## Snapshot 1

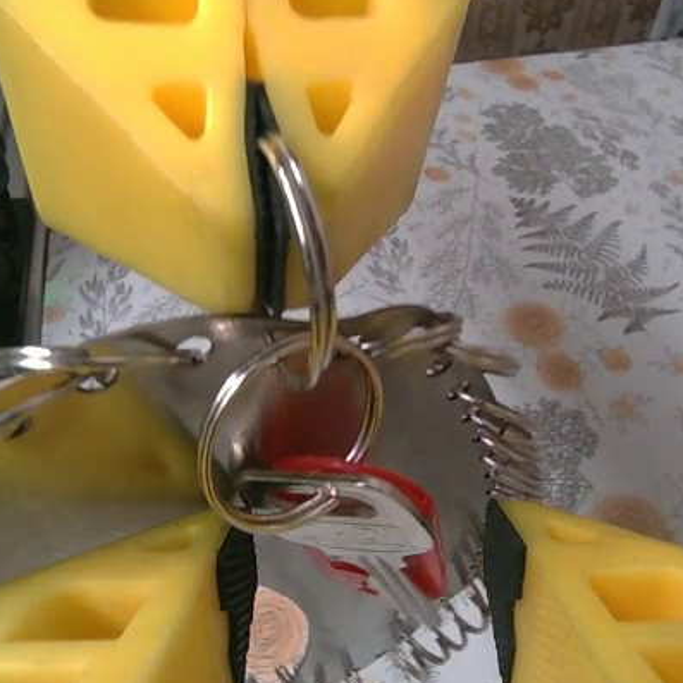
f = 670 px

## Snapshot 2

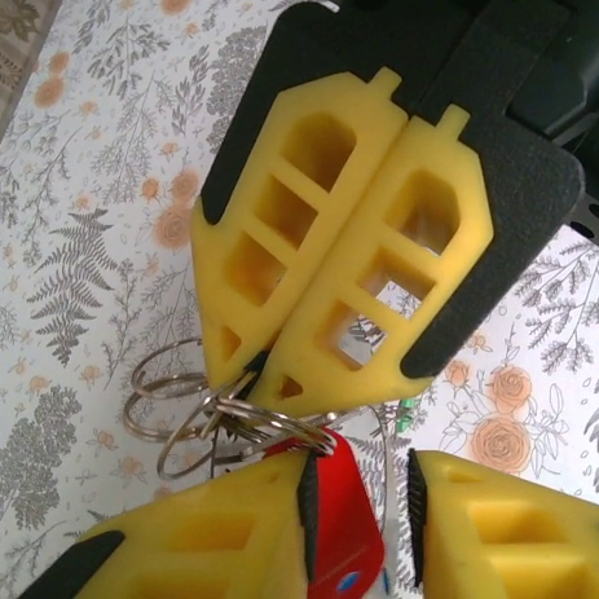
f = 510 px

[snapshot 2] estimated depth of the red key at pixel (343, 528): 4.0 inches
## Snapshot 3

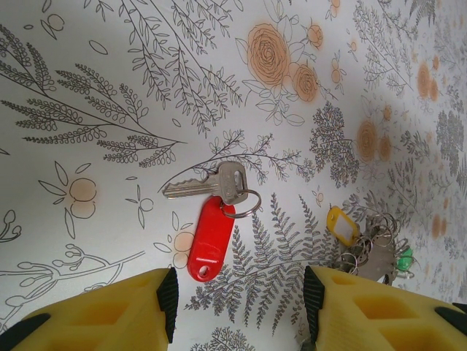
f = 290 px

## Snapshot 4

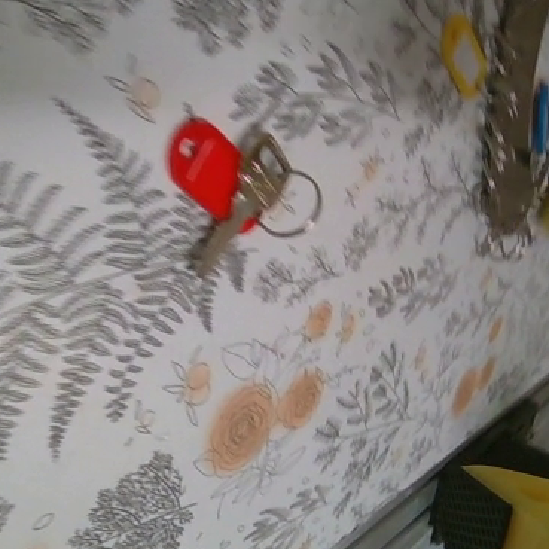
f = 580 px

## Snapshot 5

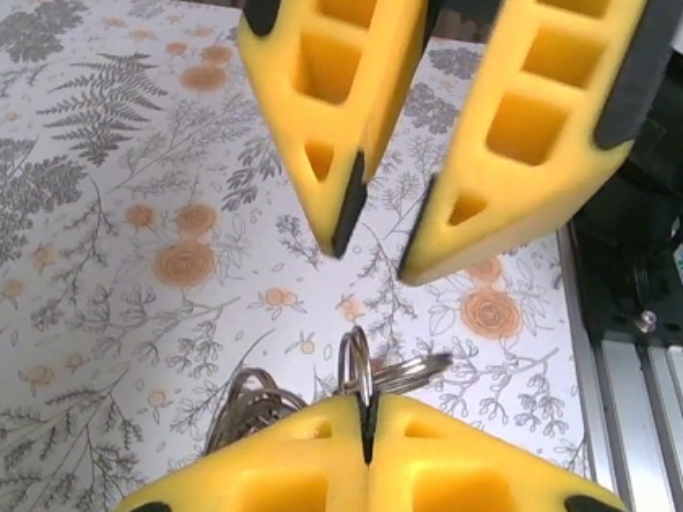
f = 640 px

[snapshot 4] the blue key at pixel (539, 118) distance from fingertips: 14.8 inches
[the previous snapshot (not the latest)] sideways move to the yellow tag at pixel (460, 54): 5.0 inches right
